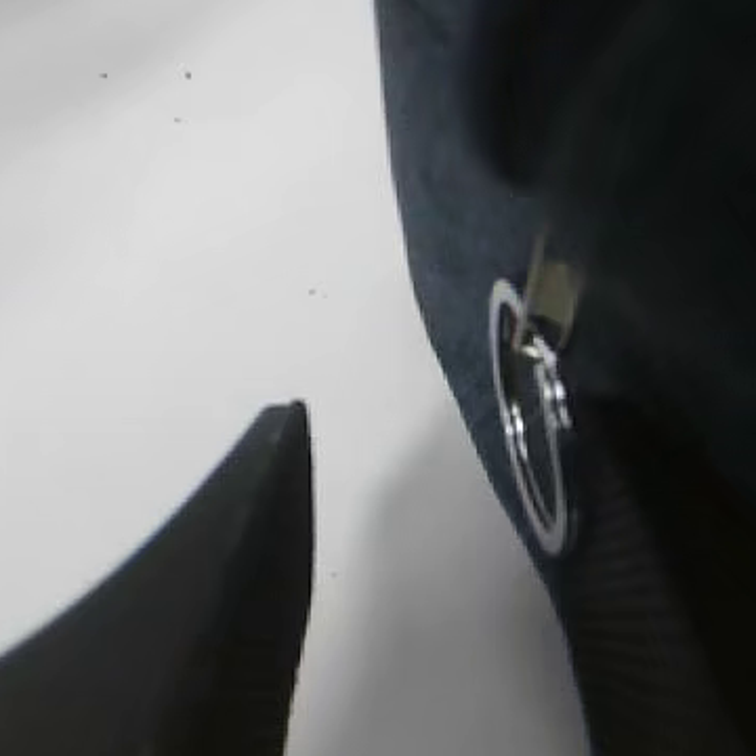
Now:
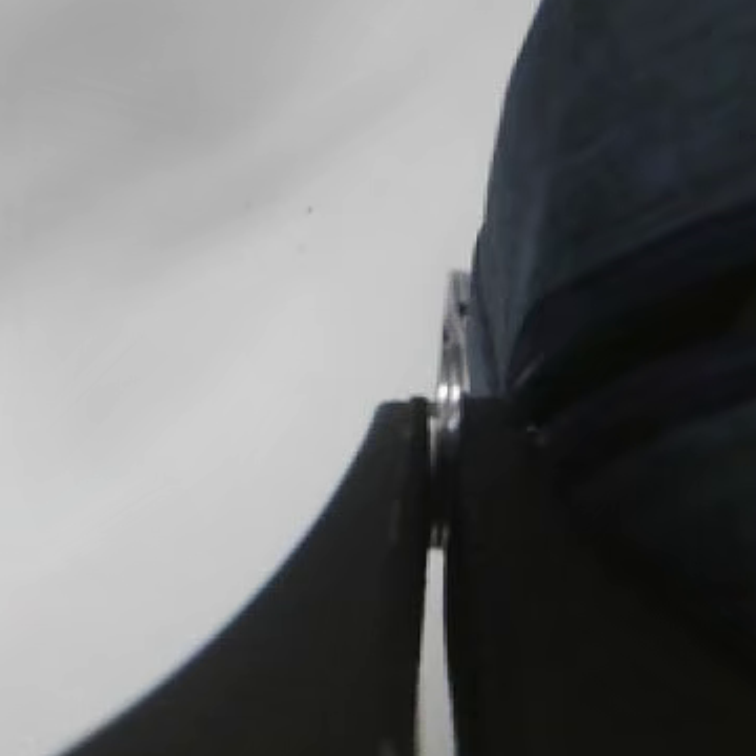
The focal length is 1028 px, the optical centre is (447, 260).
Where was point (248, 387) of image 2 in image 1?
[108, 290]
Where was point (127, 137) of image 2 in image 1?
out of view
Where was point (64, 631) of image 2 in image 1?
out of view
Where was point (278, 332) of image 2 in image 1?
[147, 219]
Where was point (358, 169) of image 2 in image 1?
[247, 16]
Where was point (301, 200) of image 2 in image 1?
[174, 58]
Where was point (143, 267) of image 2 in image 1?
out of view
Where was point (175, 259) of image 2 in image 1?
[8, 141]
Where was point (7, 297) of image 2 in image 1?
out of view
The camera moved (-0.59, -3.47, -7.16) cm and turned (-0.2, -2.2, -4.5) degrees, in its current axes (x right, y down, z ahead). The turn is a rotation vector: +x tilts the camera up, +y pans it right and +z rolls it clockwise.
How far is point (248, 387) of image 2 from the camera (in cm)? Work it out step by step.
Match in image 1: (108, 290)
Lens distortion: small
With the camera's turn undone = (108, 290) rotated by (0.2, 2.2, 4.5) degrees = (150, 261)
Shift in y = 261 - 387 = -126 px
Pixels from centre = 261 - 260 = 1 px
Depth = (focal length * move down - pixels from centre * move ahead) / shift = (1028 * (-3.47) - 1 * (-7.16)) / (-126) = (-3567.16 - (-7.16)) / (-126) = -3560 / (-126) = 28.3 cm
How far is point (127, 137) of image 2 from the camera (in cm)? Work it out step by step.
Match in image 1: out of view, so can't triangulate
Estimated depth ~ 33.8 cm
